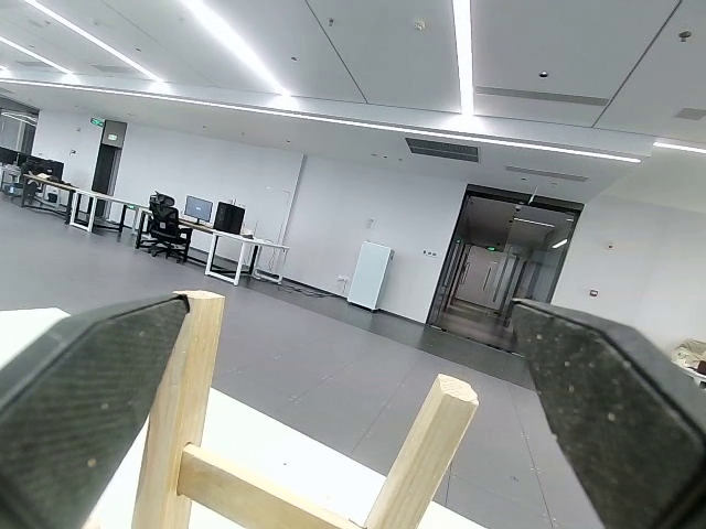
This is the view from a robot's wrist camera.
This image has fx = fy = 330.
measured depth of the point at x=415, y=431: 15.9 centimeters
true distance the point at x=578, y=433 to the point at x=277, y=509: 15.7 centimeters
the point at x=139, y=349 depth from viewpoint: 7.3 centimeters
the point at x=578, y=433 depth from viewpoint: 6.5 centimeters
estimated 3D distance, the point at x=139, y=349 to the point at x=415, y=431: 12.8 centimeters
